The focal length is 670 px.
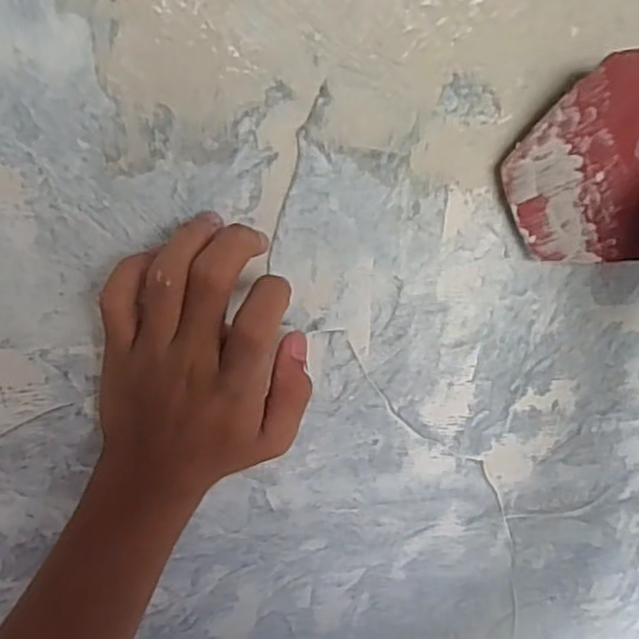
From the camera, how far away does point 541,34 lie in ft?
1.078

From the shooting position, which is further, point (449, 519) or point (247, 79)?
point (449, 519)

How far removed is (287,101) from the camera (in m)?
0.316

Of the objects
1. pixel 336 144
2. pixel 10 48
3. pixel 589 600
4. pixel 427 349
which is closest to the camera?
pixel 10 48

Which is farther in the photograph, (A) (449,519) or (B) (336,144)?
(A) (449,519)

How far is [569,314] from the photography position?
0.391 meters

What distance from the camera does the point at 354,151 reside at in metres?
0.331

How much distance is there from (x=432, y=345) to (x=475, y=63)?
0.142m

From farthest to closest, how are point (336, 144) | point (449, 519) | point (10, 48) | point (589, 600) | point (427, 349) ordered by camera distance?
point (589, 600) > point (449, 519) > point (427, 349) > point (336, 144) > point (10, 48)

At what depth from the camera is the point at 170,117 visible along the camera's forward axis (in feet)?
1.010

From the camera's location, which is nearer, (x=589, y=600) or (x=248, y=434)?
(x=248, y=434)

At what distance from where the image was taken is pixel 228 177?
1.057 ft

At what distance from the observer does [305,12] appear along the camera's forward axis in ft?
1.000

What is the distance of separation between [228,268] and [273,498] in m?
0.169

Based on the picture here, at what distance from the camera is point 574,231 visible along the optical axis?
1.148 ft

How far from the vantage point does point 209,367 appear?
0.988 ft

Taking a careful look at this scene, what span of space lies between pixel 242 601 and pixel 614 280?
0.302 meters

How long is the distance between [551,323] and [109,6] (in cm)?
27.2

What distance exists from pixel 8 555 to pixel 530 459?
12.66 inches

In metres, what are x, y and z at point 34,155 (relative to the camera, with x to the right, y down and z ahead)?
(-0.123, -0.069, 0.302)

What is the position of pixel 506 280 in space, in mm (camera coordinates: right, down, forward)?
(103, -20, 374)

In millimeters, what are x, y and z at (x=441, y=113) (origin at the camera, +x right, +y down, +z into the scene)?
(58, -96, 333)

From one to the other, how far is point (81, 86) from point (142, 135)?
30mm
